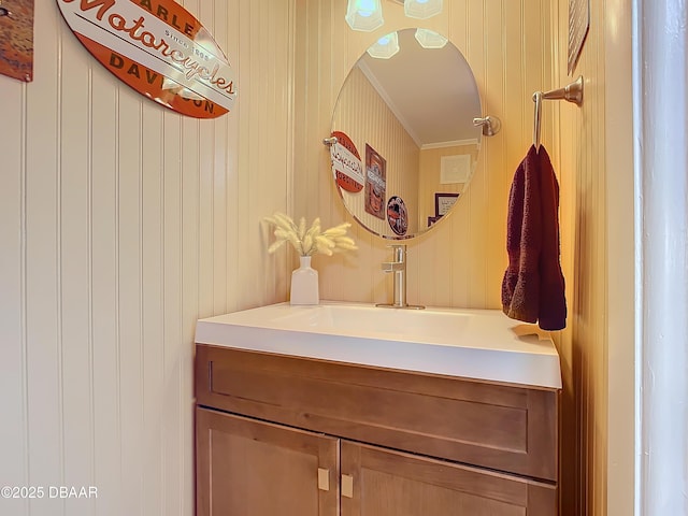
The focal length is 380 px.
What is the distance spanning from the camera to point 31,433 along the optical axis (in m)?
0.71

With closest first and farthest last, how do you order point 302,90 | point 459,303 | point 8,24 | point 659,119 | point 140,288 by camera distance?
point 659,119
point 8,24
point 140,288
point 459,303
point 302,90

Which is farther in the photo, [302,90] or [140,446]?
[302,90]

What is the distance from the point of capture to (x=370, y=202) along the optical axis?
1384 mm

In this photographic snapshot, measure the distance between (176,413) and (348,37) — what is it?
4.59 ft

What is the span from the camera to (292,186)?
1530mm

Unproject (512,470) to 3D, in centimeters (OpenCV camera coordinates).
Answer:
(32, 41, 72)

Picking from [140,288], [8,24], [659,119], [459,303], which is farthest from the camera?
[459,303]

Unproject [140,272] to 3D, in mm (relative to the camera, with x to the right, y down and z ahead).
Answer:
(-494, 35, 915)

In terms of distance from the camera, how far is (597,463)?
0.64 m

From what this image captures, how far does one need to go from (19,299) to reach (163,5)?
0.77 meters

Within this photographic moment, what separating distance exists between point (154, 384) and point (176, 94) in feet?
2.47

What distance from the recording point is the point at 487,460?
74 cm

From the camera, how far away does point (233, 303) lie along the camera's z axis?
3.99ft

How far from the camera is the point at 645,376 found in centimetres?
39

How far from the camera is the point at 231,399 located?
1.00m

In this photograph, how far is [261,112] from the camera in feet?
4.38

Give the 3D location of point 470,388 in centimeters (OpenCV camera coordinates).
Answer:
(25, 26, 75)

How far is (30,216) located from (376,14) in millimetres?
1262

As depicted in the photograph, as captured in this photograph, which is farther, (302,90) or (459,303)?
(302,90)

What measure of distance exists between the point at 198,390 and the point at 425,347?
0.66 m

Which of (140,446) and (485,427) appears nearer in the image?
(485,427)

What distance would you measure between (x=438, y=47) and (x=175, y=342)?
1240 millimetres
